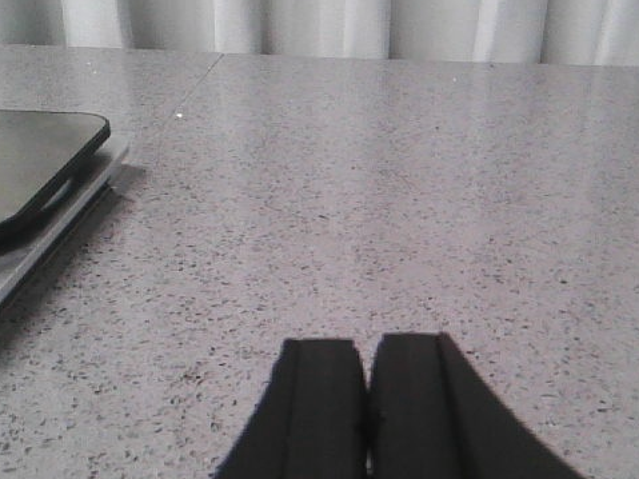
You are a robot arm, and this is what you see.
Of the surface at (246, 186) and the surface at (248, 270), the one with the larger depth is the surface at (246, 186).
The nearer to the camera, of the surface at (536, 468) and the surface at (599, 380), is the surface at (536, 468).
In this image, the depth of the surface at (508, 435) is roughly 7.8 centimetres.
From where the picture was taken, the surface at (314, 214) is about 35.8 centimetres away.
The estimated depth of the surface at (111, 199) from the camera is 37.1 centimetres.
